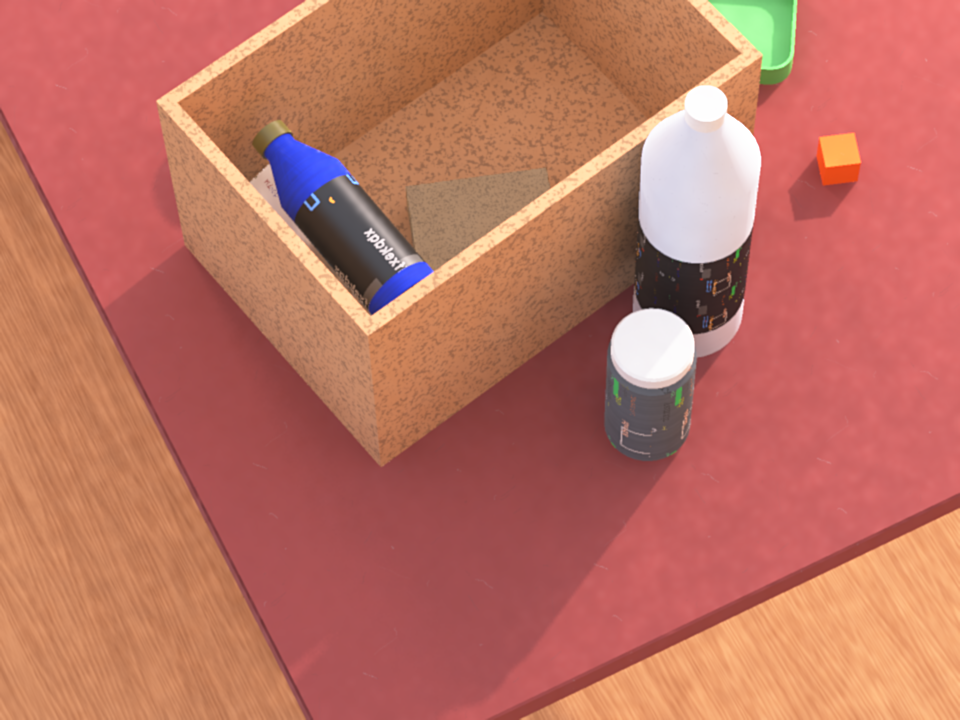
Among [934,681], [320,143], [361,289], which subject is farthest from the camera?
[934,681]

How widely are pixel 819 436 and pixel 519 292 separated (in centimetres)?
27.3

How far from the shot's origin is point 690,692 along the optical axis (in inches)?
130.97

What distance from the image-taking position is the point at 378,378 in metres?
2.357

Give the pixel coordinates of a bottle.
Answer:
(697, 218)

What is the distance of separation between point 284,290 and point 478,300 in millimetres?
151

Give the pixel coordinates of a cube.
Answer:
(838, 159)

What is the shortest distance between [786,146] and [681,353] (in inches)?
12.44

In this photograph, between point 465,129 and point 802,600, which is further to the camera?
point 802,600

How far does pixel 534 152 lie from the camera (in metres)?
2.612

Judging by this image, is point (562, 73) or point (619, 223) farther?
point (562, 73)

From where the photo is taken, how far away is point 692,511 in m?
2.462

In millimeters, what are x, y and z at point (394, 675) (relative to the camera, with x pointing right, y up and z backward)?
(-65, -240, -2403)

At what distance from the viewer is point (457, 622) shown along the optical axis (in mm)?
2422

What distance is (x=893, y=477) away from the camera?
2473 millimetres

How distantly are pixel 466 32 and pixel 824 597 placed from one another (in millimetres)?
1000

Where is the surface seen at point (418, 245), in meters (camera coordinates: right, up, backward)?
(-0.049, 0.092, -2.534)

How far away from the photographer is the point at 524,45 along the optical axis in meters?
2.661

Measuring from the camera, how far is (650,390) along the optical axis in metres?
2.375
